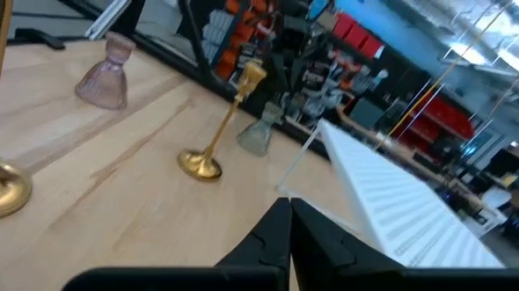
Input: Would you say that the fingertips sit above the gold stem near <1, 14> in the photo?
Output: No.
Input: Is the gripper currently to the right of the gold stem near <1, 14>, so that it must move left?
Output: Yes.
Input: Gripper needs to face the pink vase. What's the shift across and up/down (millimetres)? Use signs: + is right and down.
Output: (-237, -8)
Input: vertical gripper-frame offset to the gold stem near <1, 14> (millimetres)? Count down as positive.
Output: -79
